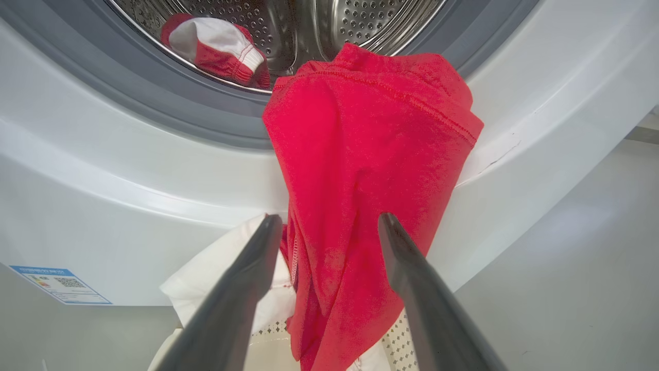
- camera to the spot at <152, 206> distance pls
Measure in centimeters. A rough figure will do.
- It's about 21 centimeters away.
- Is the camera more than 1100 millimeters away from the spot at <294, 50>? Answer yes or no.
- No
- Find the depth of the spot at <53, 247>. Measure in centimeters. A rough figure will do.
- Its depth is about 24 centimeters.
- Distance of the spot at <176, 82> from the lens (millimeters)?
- 190 millimeters.
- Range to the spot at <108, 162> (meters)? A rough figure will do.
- Depth: 0.19 meters.
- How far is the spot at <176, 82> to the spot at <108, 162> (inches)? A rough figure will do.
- Best guess: 3 inches.
